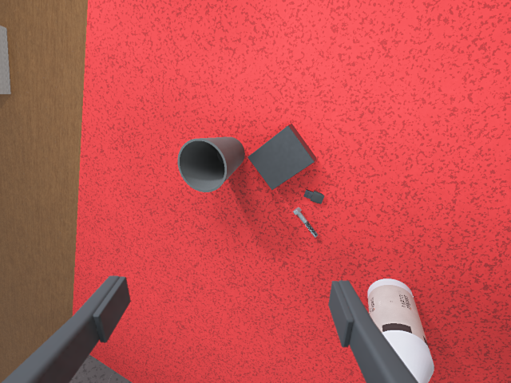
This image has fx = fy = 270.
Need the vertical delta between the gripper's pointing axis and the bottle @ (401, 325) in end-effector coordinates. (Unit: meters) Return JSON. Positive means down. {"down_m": 0.199}
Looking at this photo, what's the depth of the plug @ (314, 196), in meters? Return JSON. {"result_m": 0.411}
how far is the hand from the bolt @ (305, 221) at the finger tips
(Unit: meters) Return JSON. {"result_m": 0.326}
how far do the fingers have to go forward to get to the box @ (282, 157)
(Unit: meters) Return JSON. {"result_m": 0.287}
